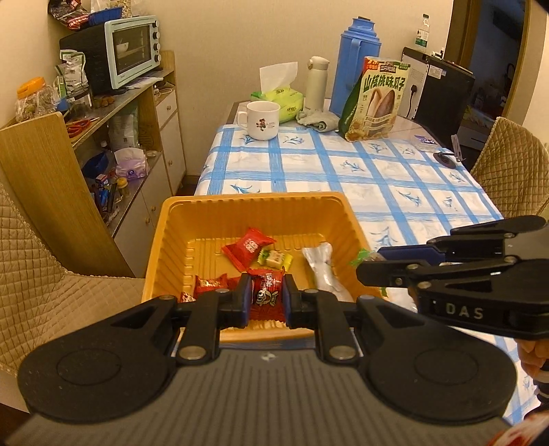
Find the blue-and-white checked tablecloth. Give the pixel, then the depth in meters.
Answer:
[377, 172], 0.566 meters

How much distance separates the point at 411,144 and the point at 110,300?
1.038 metres

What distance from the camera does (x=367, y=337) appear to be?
76mm

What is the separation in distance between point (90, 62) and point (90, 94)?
19.9cm

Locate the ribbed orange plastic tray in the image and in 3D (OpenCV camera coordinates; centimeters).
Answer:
(165,240), at (-13.2, 3.0, 31.0)

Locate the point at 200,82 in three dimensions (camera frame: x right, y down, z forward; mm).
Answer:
(-370, -736, 1227)

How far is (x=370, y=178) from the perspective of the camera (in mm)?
542

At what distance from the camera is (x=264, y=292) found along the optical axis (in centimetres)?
14.4

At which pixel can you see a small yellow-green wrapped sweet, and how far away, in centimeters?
[276,259], 35.5 centimeters

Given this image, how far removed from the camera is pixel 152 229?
1.123m

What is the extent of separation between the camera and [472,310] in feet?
0.266

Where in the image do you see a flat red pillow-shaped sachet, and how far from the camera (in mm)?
(247, 247), 353 mm

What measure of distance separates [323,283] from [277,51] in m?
1.214

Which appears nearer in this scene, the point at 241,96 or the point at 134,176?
the point at 134,176

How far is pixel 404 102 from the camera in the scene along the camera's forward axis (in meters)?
1.084

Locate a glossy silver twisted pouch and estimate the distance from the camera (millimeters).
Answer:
[322, 271], 332 millimeters

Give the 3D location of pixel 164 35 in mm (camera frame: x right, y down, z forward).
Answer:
(-539, -949, 1010)

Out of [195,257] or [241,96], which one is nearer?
[195,257]

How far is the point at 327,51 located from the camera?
1.088 m

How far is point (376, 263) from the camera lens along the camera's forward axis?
16.6 centimetres

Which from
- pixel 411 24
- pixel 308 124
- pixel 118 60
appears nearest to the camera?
pixel 308 124

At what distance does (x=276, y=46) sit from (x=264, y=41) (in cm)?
6.4
